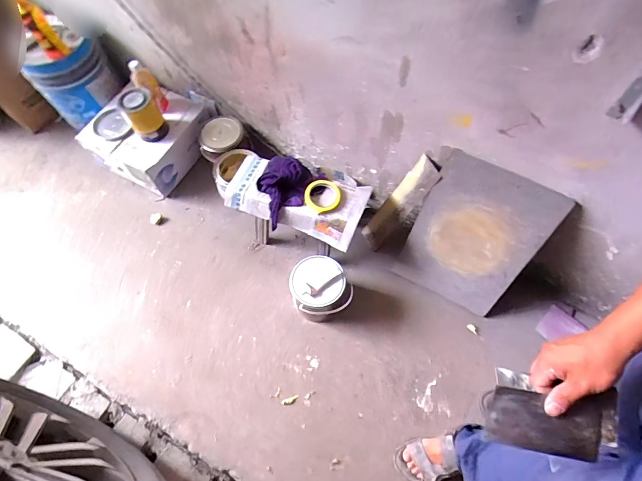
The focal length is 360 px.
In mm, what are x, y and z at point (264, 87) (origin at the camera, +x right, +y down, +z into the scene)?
(-166, -453, 1066)

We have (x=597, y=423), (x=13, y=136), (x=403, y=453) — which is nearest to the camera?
(x=597, y=423)

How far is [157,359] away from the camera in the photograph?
107.5 centimetres

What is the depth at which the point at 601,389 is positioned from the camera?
16.59 inches

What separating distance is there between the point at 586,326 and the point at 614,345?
0.838 metres

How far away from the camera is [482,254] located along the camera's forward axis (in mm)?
1008

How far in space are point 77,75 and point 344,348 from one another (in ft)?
4.325

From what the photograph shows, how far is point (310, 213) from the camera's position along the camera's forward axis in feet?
3.263

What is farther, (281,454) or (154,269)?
(154,269)

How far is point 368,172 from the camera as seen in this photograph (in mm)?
1178

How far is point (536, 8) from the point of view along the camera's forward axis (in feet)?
1.930

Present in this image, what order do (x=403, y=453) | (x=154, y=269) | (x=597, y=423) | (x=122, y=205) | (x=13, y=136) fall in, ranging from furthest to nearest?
(x=13, y=136) > (x=122, y=205) > (x=154, y=269) > (x=403, y=453) > (x=597, y=423)

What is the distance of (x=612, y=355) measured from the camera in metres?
0.413

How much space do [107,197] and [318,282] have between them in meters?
0.885

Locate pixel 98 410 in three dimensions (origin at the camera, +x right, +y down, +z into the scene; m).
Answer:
(-0.646, 0.496, 1.047)

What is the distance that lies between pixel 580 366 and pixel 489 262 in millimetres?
613

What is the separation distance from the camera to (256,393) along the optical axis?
101.0cm

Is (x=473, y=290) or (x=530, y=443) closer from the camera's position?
(x=530, y=443)

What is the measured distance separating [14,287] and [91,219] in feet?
1.047

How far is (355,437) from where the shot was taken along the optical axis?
3.172 ft

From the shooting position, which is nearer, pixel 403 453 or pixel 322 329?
pixel 403 453

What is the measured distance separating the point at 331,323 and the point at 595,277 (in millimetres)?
786

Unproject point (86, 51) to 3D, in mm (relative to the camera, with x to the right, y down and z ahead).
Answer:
(-816, -658, 1253)
